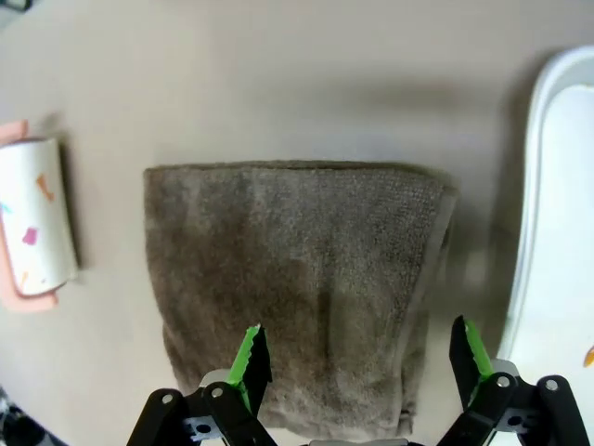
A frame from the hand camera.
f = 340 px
**Question:** depth of the spot at x=162, y=186 relative to the spot at x=368, y=175, how much more
Report lengths in inches. Answer in a sentence.
**Answer:** Depth-wise, the spot at x=162, y=186 exceeds the spot at x=368, y=175 by 1.4 inches.

**Question:** How far into the scene is the spot at x=329, y=236, counting from the camera, in inches? Answer in a sentence.
**Answer:** From the viewpoint of this photo, the spot at x=329, y=236 is 5.8 inches away.

**Question:** Is it the spot at x=571, y=240 or the spot at x=131, y=93 that's closer to the camera? Answer in a sentence.
**Answer:** Measured from the camera, the closer of the spot at x=571, y=240 and the spot at x=131, y=93 is the spot at x=571, y=240.

**Question:** how far away is the spot at x=400, y=44 from the camera in this shot
Report lengths in inches. Answer in a sentence.
**Answer:** The camera sees the spot at x=400, y=44 at a depth of 5.1 inches.

